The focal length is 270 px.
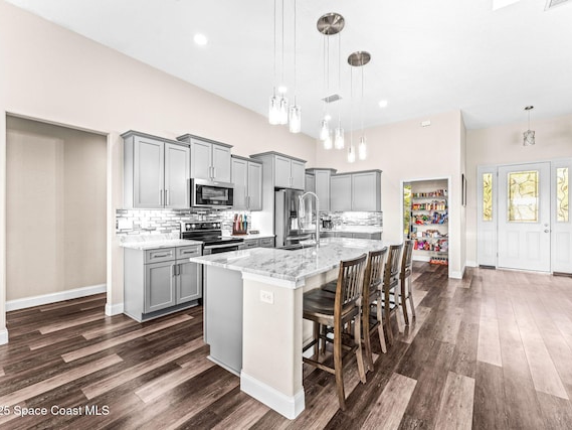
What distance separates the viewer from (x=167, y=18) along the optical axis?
9.98ft

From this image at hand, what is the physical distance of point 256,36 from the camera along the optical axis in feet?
10.8

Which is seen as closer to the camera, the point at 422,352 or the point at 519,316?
the point at 422,352

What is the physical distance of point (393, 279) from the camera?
3017 millimetres

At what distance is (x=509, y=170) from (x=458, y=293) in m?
3.76

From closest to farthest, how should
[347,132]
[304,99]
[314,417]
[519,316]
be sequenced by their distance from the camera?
[314,417] < [519,316] < [304,99] < [347,132]

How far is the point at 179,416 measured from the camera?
5.89 ft

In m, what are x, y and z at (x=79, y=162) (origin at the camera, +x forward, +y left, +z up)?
(4.39, 3.24, 0.82)

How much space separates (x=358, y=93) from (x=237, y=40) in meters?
2.31

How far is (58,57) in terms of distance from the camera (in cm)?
323

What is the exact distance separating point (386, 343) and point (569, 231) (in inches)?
228

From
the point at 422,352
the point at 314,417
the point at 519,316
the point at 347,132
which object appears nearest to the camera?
the point at 314,417

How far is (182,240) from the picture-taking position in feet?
13.6

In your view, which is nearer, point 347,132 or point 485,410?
point 485,410

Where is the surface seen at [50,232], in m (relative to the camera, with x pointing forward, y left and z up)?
(4.11, 3.44, -0.25)

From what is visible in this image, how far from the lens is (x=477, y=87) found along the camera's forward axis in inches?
174

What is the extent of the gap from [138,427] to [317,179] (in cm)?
580

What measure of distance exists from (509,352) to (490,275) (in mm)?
3797

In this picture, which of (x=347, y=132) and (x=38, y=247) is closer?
(x=38, y=247)

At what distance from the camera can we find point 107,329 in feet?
10.3

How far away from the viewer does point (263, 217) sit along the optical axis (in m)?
5.45

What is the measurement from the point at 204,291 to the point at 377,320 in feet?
5.35

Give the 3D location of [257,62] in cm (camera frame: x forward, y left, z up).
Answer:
(388, 39, 215)
